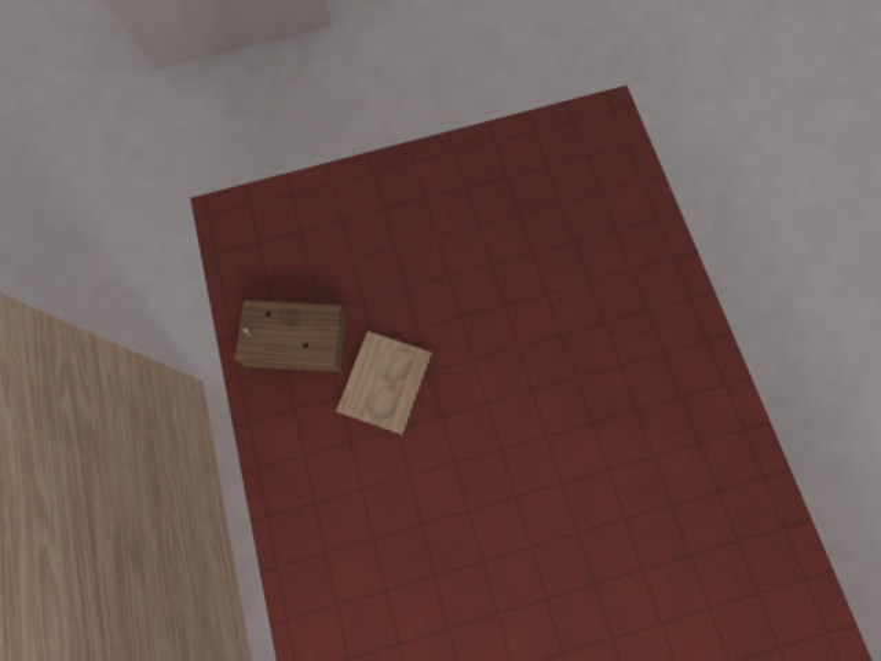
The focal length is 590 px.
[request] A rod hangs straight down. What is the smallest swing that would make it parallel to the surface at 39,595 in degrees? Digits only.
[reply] 0
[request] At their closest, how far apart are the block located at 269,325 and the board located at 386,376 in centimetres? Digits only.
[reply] 1.4
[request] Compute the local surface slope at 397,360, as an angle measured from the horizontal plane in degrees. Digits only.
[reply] 1
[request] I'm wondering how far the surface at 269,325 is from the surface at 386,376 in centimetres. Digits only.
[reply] 14.1
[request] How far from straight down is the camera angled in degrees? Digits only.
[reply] 15
